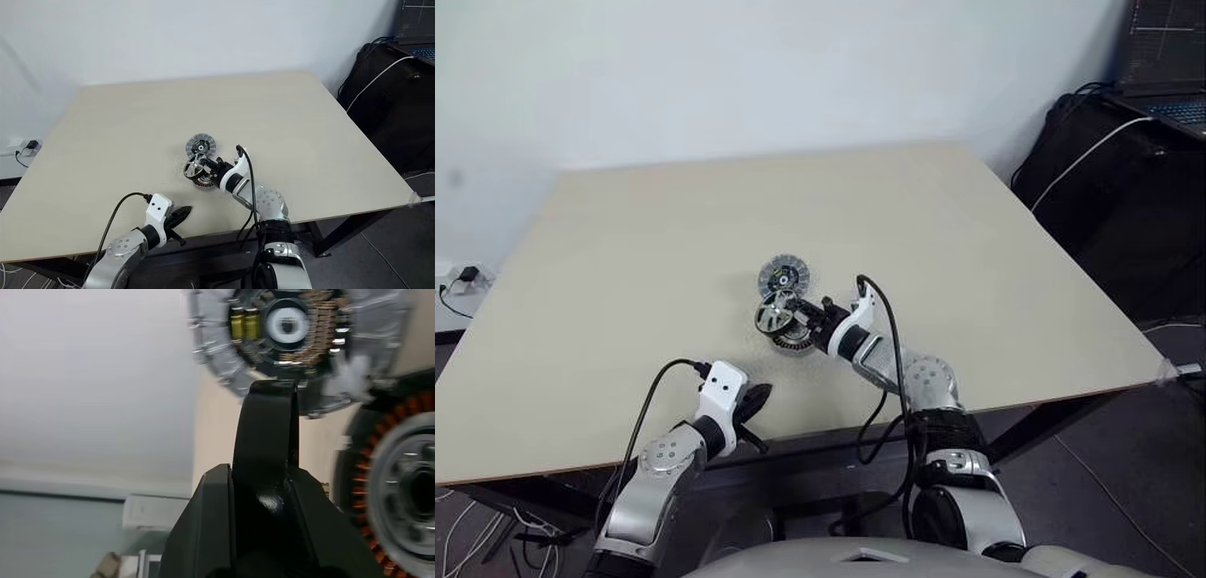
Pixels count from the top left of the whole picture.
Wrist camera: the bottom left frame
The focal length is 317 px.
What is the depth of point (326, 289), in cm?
11.6
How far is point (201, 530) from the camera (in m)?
0.064
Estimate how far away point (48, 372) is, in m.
0.831
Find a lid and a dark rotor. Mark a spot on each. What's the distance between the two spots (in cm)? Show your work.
Lid: at (297, 321), depth ≈ 12.8 cm
Dark rotor: at (424, 493), depth ≈ 11.5 cm
Offset across the image ≈ 8.1 cm
Depth offset = 12.8 − 11.5 = 1.3 cm
Total distance = √(offset across the image² + depth offset²) = √(8.1² + 1.3²) = 8.2 cm
